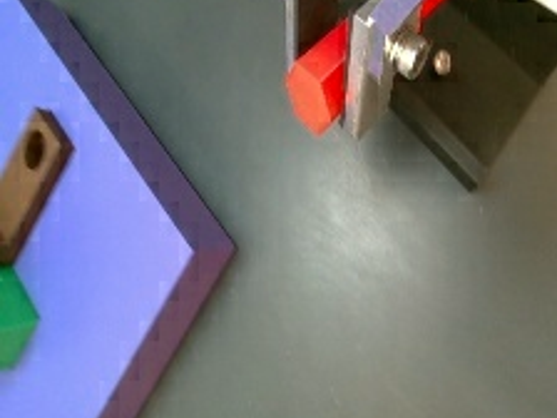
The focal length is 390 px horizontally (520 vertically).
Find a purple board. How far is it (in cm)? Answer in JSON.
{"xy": [123, 257], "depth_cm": 22.9}
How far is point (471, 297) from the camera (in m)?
0.22
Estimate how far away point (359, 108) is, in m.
0.13
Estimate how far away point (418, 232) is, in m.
0.23
